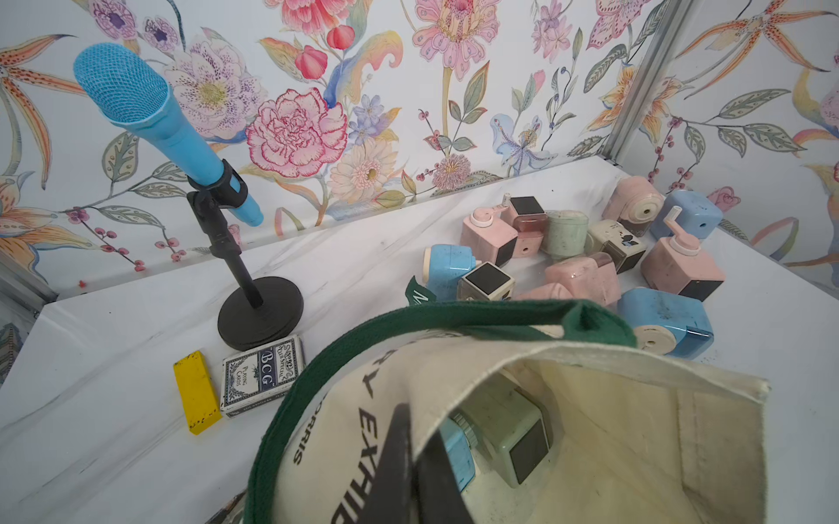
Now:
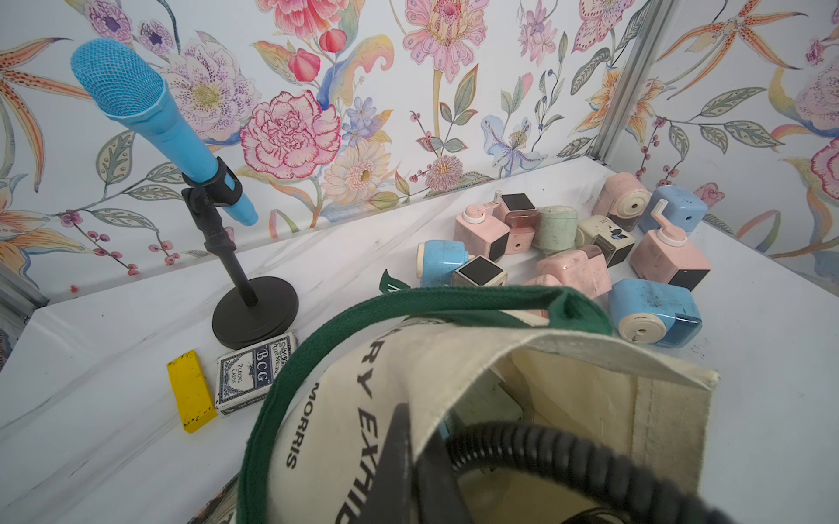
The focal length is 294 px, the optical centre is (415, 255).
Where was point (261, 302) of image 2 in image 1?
[266, 303]
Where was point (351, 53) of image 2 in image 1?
[359, 49]
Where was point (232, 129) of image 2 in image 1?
[238, 127]
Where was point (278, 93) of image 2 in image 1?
[284, 91]
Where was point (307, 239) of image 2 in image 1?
[313, 237]
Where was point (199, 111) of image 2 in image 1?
[204, 108]
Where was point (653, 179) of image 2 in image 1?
[666, 181]
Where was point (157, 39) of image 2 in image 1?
[162, 36]
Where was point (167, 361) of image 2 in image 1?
[173, 361]
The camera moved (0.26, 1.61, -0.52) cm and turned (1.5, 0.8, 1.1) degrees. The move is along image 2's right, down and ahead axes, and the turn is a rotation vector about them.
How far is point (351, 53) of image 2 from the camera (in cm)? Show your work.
Same point in image 1: (359, 49)
Lens distortion: small, but non-square pixels can throw off triangulation
Estimated depth ~ 43.6 cm
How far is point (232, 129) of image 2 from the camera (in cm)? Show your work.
Same point in image 1: (238, 127)
Lens distortion: small
Without the rotation = (238, 127) rotated by (-1.5, -0.8, -1.1) degrees = (232, 138)
Parallax in y = 138 - 129 = 9 px, too small to triangulate
Estimated depth ~ 43.0 cm
